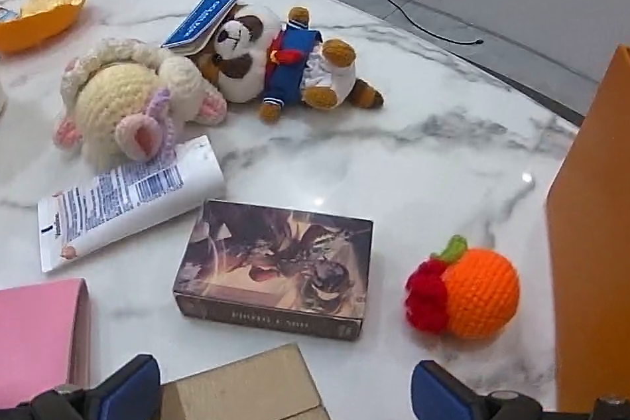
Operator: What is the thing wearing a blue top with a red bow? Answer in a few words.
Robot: A stuffed animal toy
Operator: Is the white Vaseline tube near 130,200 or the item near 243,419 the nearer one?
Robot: item near 243,419
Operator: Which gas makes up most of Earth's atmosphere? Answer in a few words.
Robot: Nitrogen
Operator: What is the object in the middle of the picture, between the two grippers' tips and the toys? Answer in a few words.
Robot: A dark photo card box
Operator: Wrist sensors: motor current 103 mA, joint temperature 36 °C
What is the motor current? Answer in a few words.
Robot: 103 mA
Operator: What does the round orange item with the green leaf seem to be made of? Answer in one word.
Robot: Yarn
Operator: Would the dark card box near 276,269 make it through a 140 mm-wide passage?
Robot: Yes
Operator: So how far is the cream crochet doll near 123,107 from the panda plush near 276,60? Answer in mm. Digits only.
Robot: 105
